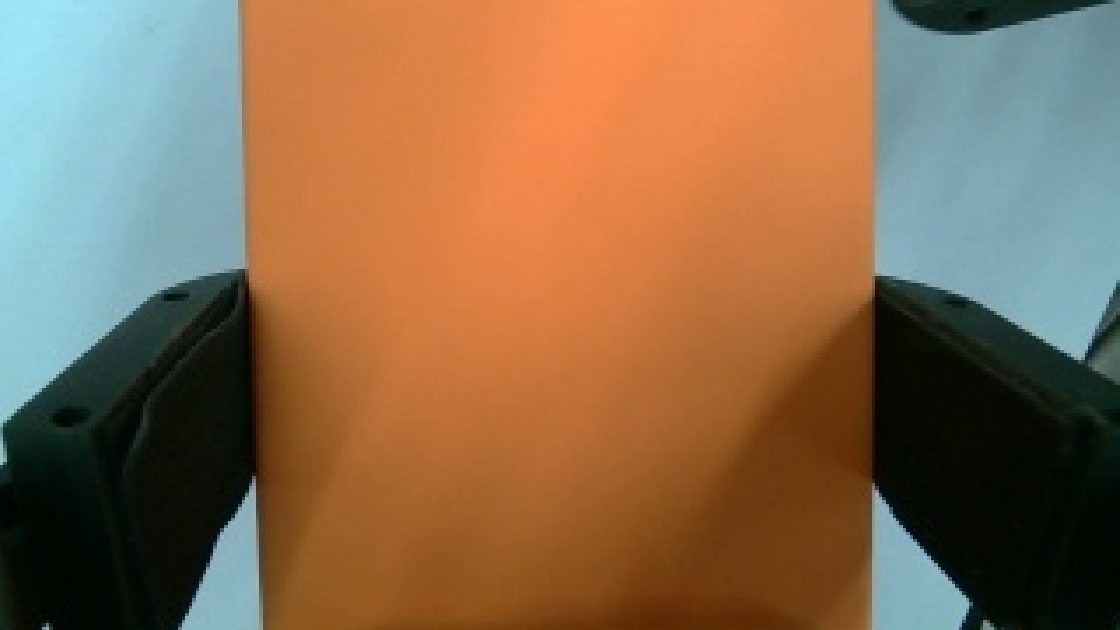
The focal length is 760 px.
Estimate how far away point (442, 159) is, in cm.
8.2
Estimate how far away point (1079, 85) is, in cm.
21.0
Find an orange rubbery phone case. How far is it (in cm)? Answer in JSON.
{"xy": [561, 75], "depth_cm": 8.2}
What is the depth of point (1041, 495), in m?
0.063
